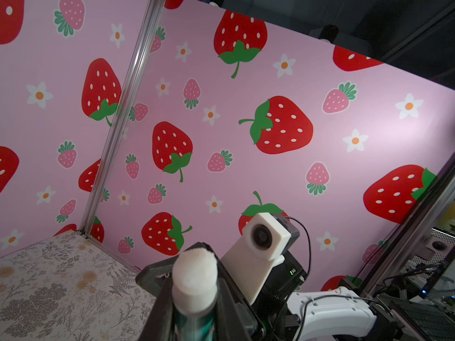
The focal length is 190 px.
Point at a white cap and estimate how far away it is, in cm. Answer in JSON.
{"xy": [197, 286], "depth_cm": 7.1}
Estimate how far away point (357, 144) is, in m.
0.547
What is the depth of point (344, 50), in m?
0.533
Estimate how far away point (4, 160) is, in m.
0.479
